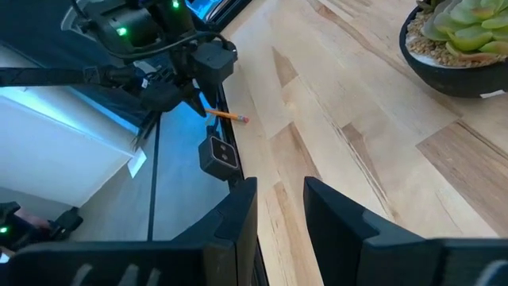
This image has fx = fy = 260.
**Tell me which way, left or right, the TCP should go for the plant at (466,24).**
Should be right.

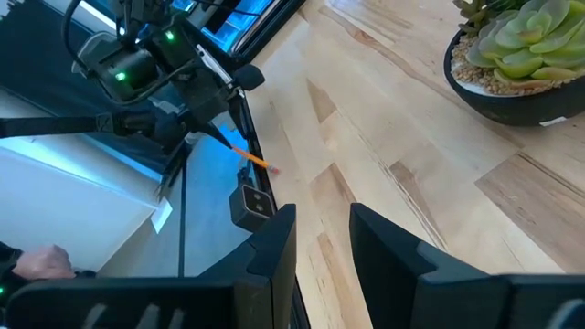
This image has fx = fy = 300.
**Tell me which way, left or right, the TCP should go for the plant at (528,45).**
Should be right.

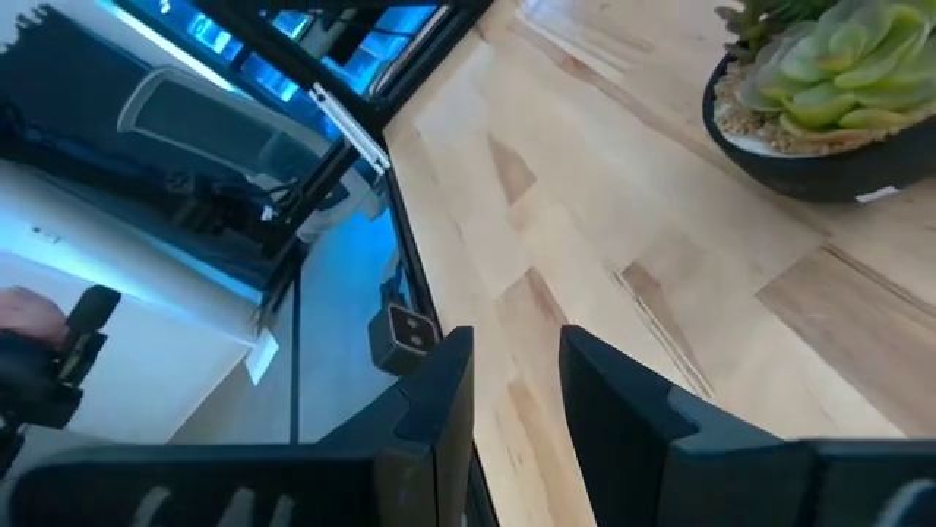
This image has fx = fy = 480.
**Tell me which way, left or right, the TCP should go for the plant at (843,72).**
Should be right.

